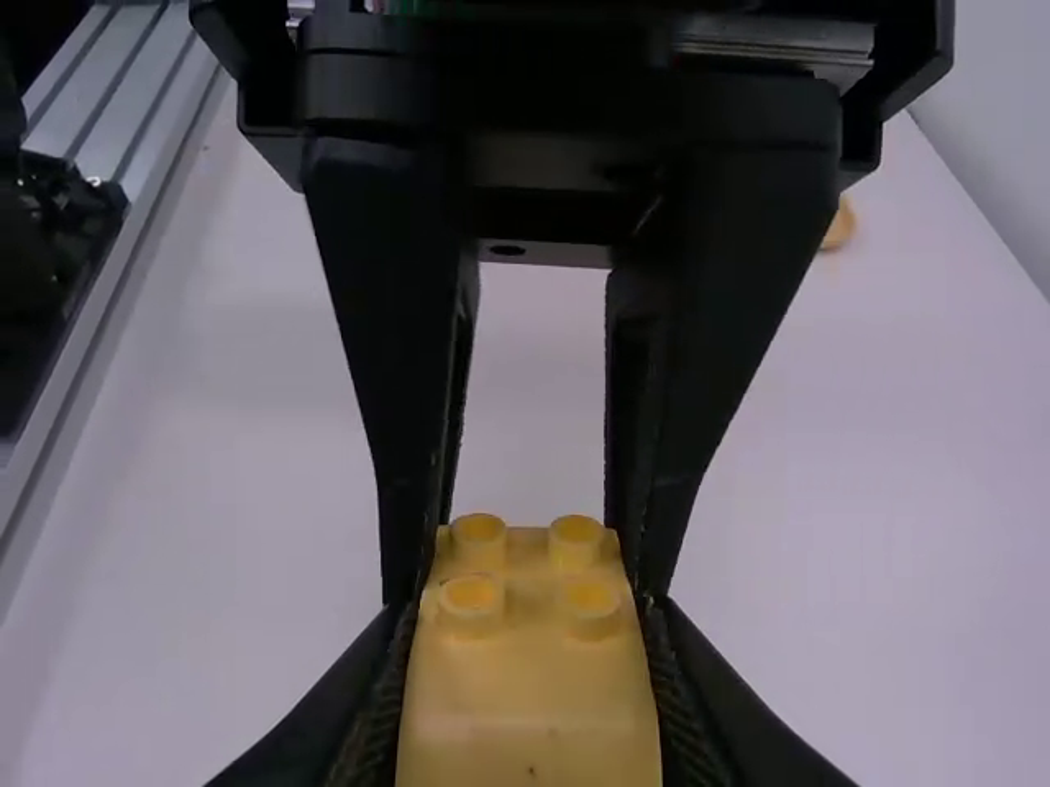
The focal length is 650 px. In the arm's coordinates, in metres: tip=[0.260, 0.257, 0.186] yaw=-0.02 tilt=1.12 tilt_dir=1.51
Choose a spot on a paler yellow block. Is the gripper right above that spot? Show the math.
Paler yellow block: at (527, 689)
Where the gripper would land: (531, 636)
Offset right in the picture ~ -0.002 m
Offset up in the picture ~ -0.011 m
Picture right, in the arm's axes = (cos(yaw), sin(yaw)) = (cos(-0.02), sin(-0.02)) = (1.000, -0.020)
Picture up, in the arm's axes = (-sin(yaw), cos(yaw)) = (0.020, 1.000)
Move = offset right * picture right + offset up * picture up = -0.002 * (1.000, -0.020) + (-0.011) * (0.020, 1.000) = (-0.002, -0.011) m
Goal = tip + move = (0.260, 0.257) + (-0.002, -0.011) = (0.258, 0.246) m
Distance to move = sqrt((-0.002)**2 + (-0.011)**2) = 0.011 m
Lined up (within 0.02 m)? 0.011 < 0.02, so yes
